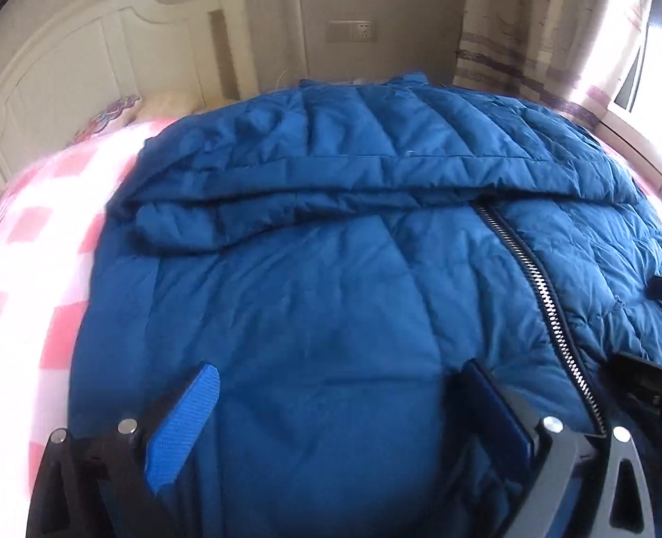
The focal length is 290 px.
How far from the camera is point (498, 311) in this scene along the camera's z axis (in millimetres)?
113

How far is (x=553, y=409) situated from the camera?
0.270 ft

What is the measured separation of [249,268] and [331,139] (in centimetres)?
8.8

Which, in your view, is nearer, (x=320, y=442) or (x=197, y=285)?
(x=320, y=442)

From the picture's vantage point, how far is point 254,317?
0.125m

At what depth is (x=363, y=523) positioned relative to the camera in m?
0.069

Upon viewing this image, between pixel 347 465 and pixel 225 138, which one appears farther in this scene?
pixel 225 138

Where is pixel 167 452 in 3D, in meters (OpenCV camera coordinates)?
(-0.048, 0.052, 0.062)

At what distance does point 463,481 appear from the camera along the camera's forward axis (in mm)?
74

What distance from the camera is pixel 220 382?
106 millimetres

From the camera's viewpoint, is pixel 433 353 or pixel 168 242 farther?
pixel 168 242

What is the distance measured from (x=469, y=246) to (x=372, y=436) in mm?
103

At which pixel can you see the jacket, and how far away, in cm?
(321, 312), 12.4 cm

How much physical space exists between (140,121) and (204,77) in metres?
0.302

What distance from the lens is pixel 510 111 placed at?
0.655 feet

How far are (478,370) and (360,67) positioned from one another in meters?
1.114

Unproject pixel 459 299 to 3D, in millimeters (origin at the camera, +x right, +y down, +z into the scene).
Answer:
(57, 13, 120)

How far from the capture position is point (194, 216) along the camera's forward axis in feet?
0.509
